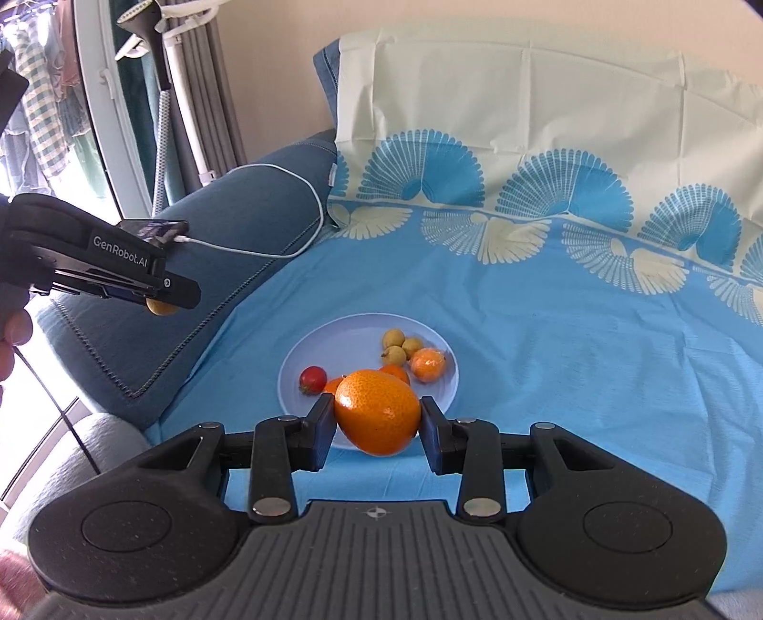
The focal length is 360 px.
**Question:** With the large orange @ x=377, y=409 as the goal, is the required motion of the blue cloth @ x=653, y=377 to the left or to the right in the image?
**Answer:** left

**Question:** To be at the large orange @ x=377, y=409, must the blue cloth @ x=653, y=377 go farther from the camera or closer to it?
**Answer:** closer

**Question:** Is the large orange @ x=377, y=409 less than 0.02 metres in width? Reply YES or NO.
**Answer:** NO

